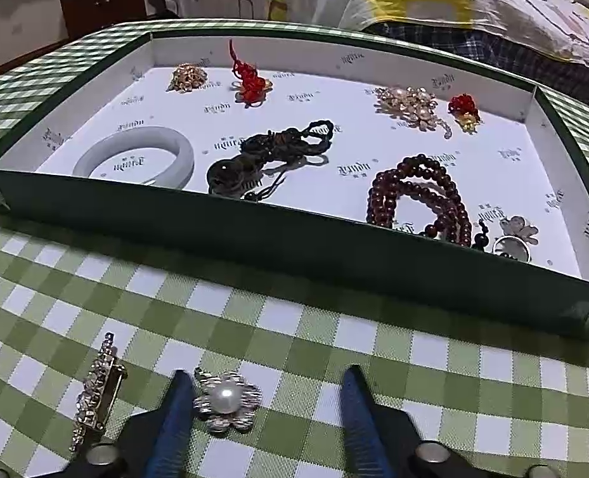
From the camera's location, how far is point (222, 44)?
296 mm

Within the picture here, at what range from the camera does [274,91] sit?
272 mm

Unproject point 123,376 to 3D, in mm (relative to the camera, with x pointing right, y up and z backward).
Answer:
(-60, -48, -122)

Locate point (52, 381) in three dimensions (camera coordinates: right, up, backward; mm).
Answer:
(-91, -51, -118)

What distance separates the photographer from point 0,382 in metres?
0.114

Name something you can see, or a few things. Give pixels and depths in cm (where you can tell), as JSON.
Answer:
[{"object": "pearl flower brooch", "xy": [227, 402], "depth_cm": 11.5}, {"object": "white bangle", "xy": [137, 157]}, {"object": "dark bead cord", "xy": [264, 157]}, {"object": "long rhinestone clip", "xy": [97, 392], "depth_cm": 11.2}, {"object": "green tray", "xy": [327, 255], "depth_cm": 14.1}, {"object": "dark red bead string", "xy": [425, 195]}]

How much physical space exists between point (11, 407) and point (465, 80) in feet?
1.131

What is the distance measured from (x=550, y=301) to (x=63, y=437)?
186 millimetres

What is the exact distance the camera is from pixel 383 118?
24.9cm

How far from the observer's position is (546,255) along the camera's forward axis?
0.170 m

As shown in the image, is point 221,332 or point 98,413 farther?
point 221,332

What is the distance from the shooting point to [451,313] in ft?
0.480

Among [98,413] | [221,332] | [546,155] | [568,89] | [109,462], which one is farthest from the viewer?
[568,89]

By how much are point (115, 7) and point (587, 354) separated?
2.285 metres

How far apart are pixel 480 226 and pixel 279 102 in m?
0.156

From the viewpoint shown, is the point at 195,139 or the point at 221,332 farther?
the point at 195,139

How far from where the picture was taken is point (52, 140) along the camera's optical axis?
21.9cm

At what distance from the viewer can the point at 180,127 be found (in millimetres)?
235
